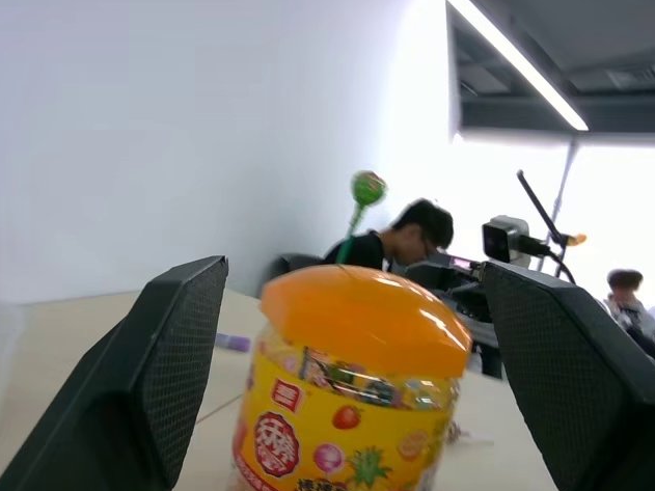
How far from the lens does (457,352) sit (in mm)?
205

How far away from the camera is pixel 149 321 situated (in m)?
0.066

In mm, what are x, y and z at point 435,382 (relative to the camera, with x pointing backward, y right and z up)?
(-202, 53, -68)

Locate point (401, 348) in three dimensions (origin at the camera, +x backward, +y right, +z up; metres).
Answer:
(-0.192, 0.034, -0.048)

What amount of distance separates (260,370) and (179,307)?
154 millimetres

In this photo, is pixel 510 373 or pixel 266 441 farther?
pixel 266 441

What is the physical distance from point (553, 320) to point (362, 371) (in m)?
0.130

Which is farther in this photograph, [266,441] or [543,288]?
[266,441]

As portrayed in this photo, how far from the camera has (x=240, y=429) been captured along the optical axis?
8.58 inches

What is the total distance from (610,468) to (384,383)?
135 mm

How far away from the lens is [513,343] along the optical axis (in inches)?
3.30

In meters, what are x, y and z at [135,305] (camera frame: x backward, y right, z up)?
(-0.069, -0.033, -0.010)

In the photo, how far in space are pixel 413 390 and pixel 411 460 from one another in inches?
1.30

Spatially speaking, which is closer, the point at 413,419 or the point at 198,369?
the point at 198,369

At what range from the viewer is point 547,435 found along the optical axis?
2.77 inches

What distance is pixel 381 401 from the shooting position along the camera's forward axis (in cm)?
18.9

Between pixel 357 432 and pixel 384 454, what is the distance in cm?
1.7

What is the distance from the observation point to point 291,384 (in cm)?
19.8

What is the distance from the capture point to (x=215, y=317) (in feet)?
0.310

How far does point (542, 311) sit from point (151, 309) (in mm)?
70

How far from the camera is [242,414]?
221 mm
